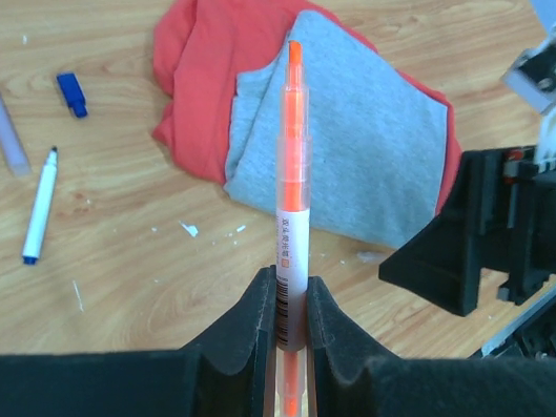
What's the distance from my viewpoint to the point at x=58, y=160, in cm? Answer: 31 cm
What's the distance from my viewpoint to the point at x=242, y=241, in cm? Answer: 35 cm
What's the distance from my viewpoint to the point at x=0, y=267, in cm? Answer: 28 cm
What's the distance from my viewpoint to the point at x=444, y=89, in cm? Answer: 49 cm
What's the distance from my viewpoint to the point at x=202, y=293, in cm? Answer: 32 cm
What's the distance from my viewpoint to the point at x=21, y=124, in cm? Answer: 31 cm
